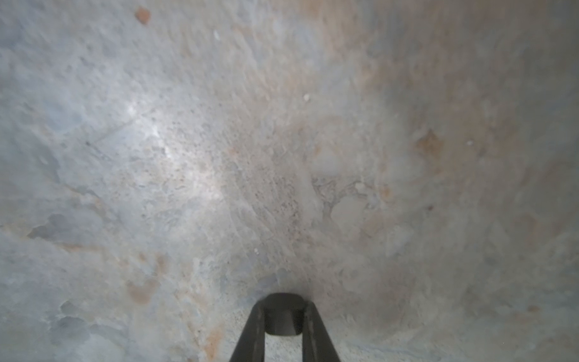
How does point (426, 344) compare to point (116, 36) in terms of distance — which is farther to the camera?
point (426, 344)

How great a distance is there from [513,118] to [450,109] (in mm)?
20

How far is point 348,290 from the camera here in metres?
0.092

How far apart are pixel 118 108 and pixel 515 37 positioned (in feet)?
0.381

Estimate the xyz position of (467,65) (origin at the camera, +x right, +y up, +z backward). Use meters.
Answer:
(0.051, 0.031, -0.064)

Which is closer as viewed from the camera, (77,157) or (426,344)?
(77,157)

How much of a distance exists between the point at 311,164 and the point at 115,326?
11.8 cm

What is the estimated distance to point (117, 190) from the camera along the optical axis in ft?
0.246

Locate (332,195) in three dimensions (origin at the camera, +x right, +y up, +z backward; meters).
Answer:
(0.015, -0.005, -0.077)

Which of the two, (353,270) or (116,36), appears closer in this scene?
(116,36)

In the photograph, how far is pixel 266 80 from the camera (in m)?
0.064

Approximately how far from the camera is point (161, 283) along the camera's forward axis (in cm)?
8.9

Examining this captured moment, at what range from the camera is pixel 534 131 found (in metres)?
0.071

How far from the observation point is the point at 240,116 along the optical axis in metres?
0.067

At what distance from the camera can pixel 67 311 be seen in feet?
0.307

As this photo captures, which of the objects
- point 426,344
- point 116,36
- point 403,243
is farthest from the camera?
point 426,344

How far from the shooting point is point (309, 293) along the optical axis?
0.092 meters

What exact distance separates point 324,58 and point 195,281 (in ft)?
0.302

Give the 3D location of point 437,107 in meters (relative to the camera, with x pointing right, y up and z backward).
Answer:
(0.045, 0.021, -0.068)

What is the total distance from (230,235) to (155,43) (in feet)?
0.201

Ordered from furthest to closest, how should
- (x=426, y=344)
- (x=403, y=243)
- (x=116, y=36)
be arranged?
(x=426, y=344) > (x=403, y=243) > (x=116, y=36)

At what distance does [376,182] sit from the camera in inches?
2.99

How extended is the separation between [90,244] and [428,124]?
5.12 inches
